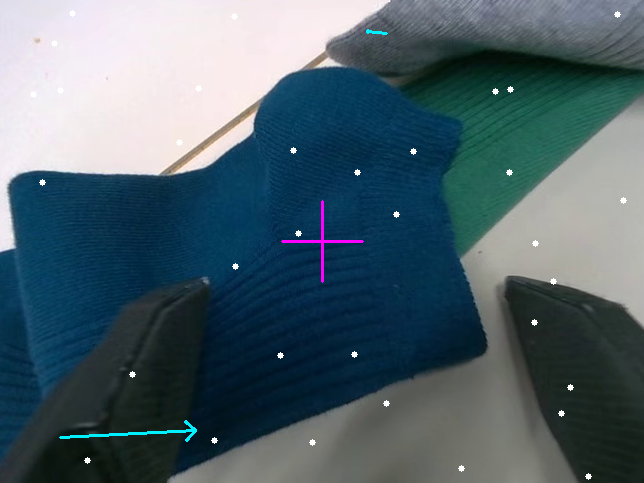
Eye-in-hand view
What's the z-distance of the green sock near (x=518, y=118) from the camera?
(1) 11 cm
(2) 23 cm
(1)
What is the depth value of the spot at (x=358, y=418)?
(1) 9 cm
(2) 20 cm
(1)
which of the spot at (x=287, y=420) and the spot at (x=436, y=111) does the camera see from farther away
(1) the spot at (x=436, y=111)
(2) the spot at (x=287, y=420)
(1)
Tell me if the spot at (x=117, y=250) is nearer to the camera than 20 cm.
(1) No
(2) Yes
(2)
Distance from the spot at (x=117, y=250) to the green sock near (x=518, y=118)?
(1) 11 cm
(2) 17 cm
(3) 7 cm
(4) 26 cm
(1)
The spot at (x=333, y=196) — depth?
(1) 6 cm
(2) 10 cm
(2)
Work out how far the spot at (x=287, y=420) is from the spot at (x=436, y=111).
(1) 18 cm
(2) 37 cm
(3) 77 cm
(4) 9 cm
(4)
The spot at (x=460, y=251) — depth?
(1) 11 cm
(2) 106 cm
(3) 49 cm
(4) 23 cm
(1)
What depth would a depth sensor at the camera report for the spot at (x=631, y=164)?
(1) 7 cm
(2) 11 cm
(2)
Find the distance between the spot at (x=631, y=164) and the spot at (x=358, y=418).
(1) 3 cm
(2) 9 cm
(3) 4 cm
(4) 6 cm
(2)
